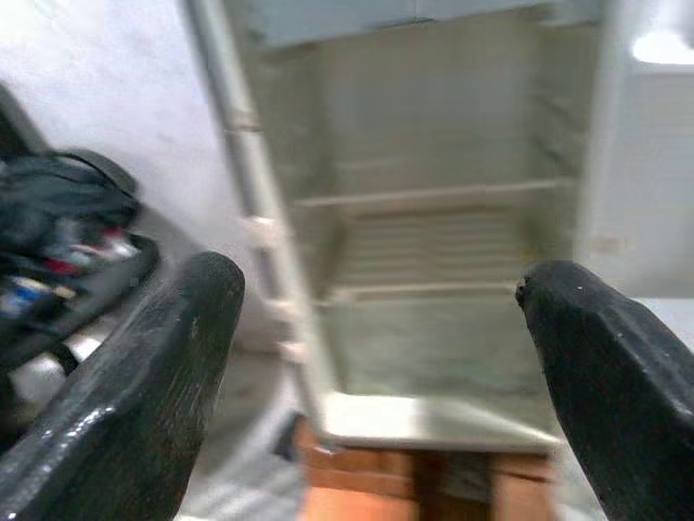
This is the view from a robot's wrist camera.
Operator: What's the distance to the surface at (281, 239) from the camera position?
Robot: 56.5 cm
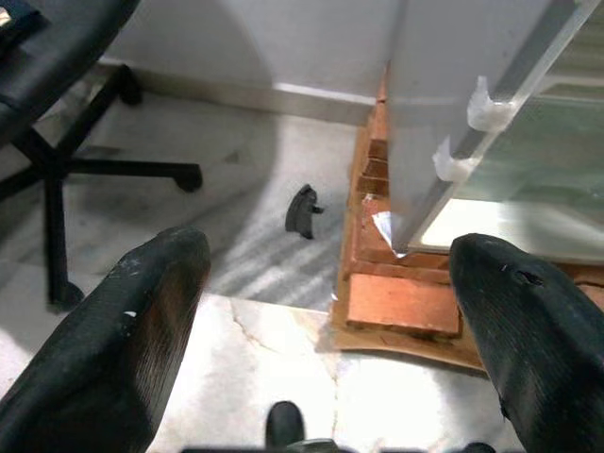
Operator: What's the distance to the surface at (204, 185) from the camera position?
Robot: 86.8 cm
